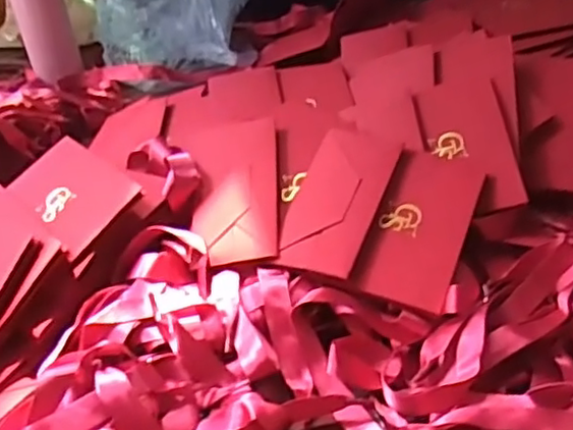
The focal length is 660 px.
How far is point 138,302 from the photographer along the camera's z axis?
1.611 ft

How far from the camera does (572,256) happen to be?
0.499 m

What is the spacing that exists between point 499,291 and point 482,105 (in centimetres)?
18.9

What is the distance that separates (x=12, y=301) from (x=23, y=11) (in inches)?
22.16

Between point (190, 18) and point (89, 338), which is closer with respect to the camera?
point (89, 338)

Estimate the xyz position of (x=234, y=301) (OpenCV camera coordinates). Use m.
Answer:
(-0.038, 0.064, 0.493)

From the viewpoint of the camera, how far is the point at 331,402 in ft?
1.408

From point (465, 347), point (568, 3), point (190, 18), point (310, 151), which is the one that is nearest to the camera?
point (465, 347)

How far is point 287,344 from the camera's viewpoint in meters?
0.468

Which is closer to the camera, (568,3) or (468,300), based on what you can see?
(468,300)

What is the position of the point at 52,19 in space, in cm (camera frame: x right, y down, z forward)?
(-31.2, -26.0, 92.7)

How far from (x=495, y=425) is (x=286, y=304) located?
168 mm

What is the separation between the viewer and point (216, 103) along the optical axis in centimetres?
69.5

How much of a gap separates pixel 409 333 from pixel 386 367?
0.033 m

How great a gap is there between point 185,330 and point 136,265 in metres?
0.077

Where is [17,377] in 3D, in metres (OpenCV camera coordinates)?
(-0.190, 0.116, 0.477)

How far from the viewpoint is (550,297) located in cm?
48.6

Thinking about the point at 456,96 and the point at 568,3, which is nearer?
the point at 456,96

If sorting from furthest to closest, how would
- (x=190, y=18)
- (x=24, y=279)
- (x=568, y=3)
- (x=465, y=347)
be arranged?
(x=190, y=18) → (x=568, y=3) → (x=24, y=279) → (x=465, y=347)

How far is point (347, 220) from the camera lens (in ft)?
1.689

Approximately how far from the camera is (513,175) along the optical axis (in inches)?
21.10

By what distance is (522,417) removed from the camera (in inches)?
15.54

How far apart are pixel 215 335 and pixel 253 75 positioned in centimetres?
33.1
